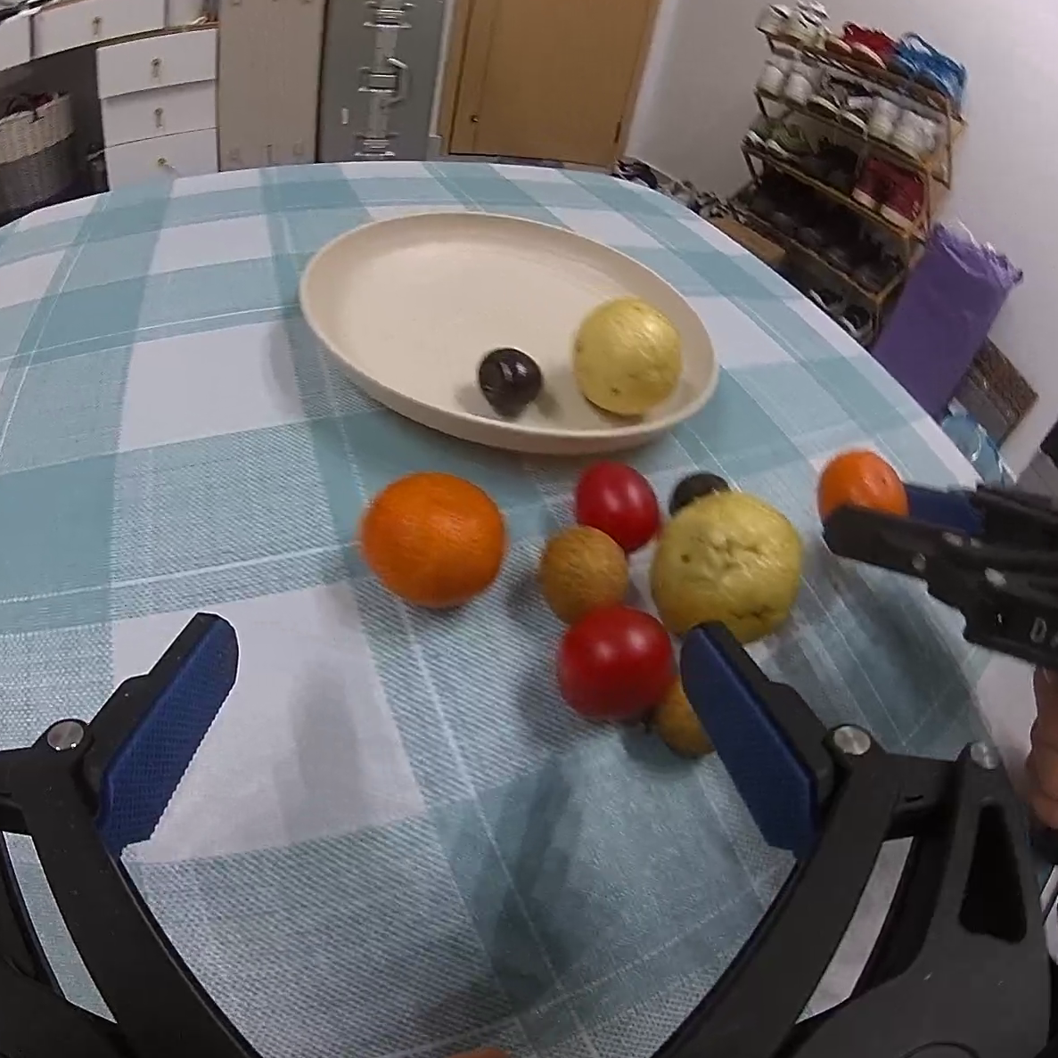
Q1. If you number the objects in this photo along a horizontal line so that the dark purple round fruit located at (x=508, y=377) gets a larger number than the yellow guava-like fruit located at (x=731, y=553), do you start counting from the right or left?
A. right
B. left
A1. A.

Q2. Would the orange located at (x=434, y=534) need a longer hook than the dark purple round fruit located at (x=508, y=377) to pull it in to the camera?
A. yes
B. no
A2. B.

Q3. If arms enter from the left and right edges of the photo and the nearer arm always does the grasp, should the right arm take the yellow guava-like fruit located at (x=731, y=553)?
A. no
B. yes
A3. B.

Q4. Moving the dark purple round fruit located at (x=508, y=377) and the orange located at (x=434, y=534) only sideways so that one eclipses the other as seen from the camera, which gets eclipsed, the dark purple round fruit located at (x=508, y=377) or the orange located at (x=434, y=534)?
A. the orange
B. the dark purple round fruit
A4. B.

